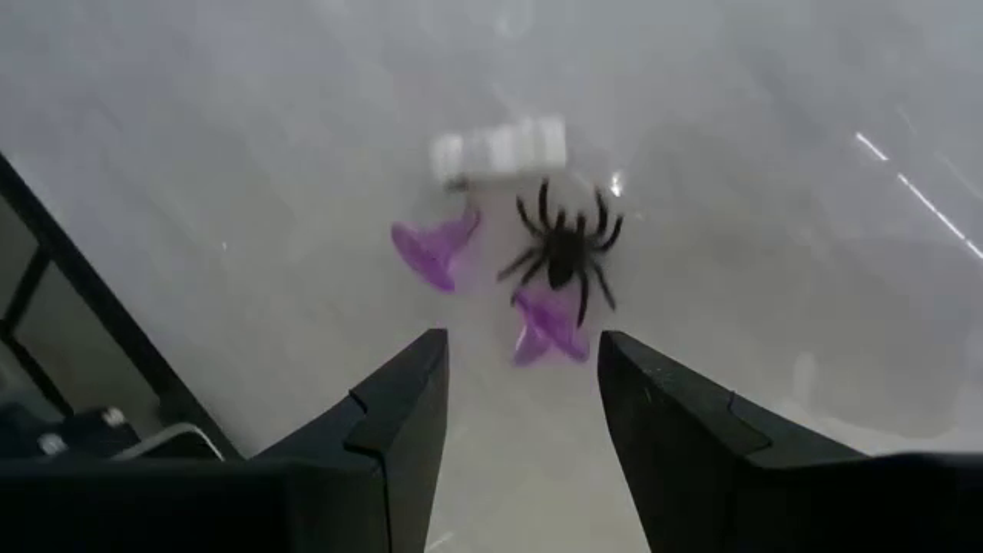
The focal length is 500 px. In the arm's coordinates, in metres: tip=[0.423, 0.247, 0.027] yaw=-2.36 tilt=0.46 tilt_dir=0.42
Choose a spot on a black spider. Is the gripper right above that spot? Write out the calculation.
Black spider: at (567, 252)
Going straight down, the gripper lands at: (564, 334)
Offset right in the image ≈ 0.000 m
Offset up in the image ≈ 0.021 m
Image right, in the arm's axes = (cos(yaw), sin(yaw)) = (cos(-2.36), sin(-2.36)) = (-0.710, -0.704)
Image up, in the arm's axes = (-sin(yaw), cos(yaw)) = (0.704, -0.710)
Move = offset right × image right + offset up × image up = 0.000 × (-0.710, -0.704) + 0.021 × (0.704, -0.710) = (0.015, -0.015) m
New position = tip + move = (0.423, 0.247) + (0.015, -0.015) = (0.438, 0.232) m
Distance to move = √(0.015² + (-0.015)²) = 0.021 m
Lined up (within 0.02 m)? 0.021 ≥ 0.02, so no
